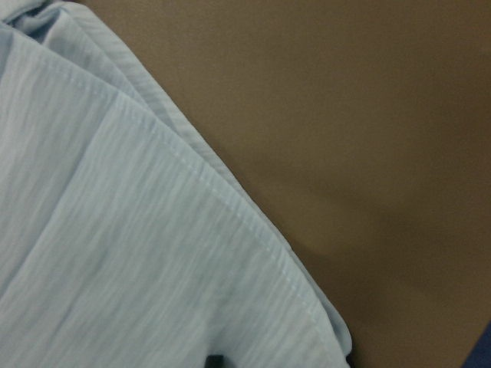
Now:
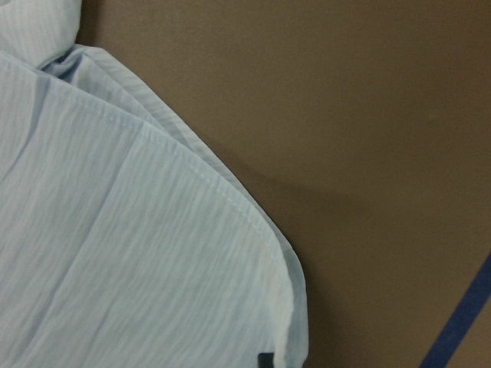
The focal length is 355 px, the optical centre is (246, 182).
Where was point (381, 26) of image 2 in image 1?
out of view
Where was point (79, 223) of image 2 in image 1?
[39, 204]
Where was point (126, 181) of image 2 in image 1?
[94, 157]
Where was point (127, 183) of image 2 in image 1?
[96, 160]
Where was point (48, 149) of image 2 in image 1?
[6, 117]
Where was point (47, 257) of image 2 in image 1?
[0, 242]
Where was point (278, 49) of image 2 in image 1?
out of view
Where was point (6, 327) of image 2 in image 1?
out of view
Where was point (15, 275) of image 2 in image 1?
out of view
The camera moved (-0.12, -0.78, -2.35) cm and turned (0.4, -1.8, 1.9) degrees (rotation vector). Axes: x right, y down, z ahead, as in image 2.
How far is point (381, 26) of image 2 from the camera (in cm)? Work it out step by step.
Match in image 1: out of view, so can't triangulate
Depth by eye ~ 17.5 cm
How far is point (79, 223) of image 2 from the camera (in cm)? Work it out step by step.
Match in image 1: (39, 204)
Lens distortion: small
With the camera's turn undone = (39, 204) rotated by (-0.4, 1.8, -1.9) degrees = (54, 213)
Parallax in x = 54 - 79 = -25 px
Pixels from centre = 54 - 246 = -192 px
Depth = (focal length * move right - pixels from centre * move ahead) / parallax = (355 * (-0.12) - (-192) * (-2.35)) / (-25) = (-42.6 - 451.2) / (-25) = -493.8 / (-25) = 19.8 cm
